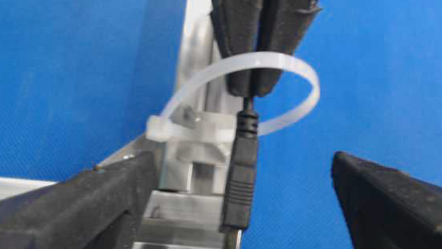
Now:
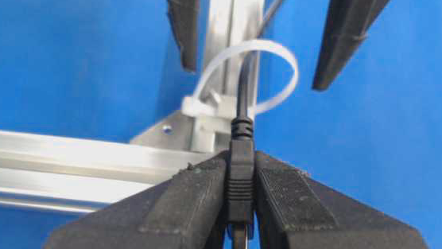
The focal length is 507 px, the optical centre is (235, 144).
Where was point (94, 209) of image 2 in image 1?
out of view
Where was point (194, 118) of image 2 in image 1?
[164, 144]
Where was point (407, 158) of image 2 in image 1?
out of view
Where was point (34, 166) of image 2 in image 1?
out of view
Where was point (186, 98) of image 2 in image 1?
[152, 117]
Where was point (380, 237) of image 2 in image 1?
on the gripper
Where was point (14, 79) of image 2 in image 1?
out of view
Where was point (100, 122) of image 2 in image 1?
[47, 150]
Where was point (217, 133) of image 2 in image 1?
[196, 163]
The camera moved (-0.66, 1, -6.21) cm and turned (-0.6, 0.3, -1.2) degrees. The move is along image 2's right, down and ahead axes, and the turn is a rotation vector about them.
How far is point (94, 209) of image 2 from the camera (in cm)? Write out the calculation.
Match in image 1: out of view, so can't triangulate
Depth by eye ≈ 23.3 cm
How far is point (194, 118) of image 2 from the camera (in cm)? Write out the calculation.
Match in image 1: (164, 144)
Lens distortion: small
With the camera's turn undone = (164, 144) rotated by (0.6, -0.3, 1.2) degrees = (161, 137)
Shift in x = 161 − 194 = -33 px
Pixels from centre = 161 − 235 = -74 px
Depth = (focal length × move right − pixels from centre × move ahead) ÷ shift = (507 × (-0.66) − (-74) × (-6.21)) ÷ (-33) = (-334.62 − 459.54) ÷ (-33) = -794.16 ÷ (-33) = 24.1 cm
